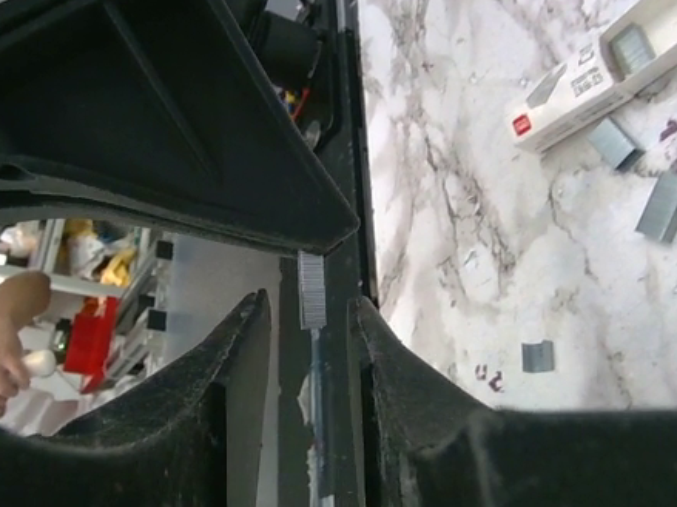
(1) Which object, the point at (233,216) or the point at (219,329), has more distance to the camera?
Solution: the point at (233,216)
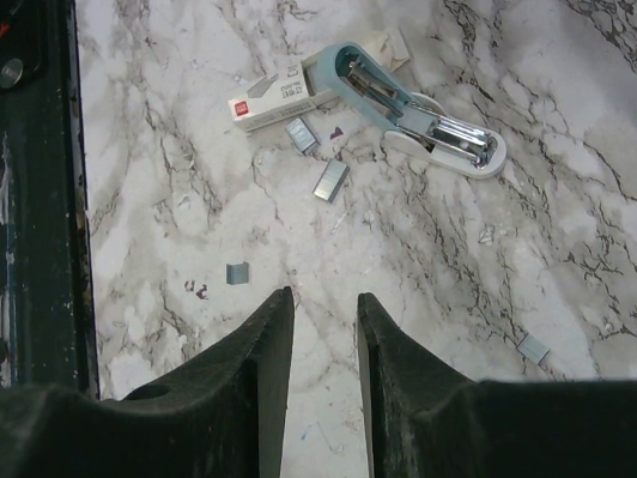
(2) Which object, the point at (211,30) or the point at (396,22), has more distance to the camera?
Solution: the point at (211,30)
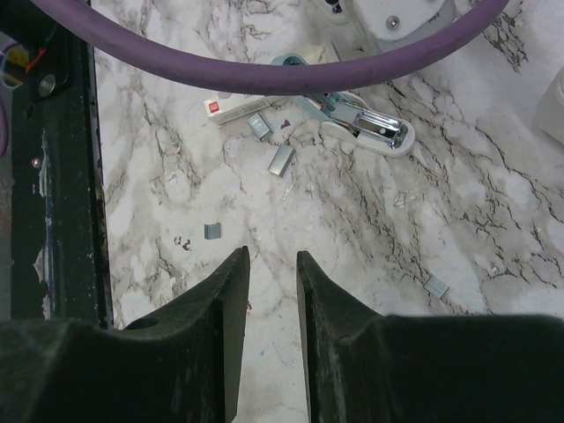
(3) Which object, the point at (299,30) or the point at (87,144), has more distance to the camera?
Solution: the point at (87,144)
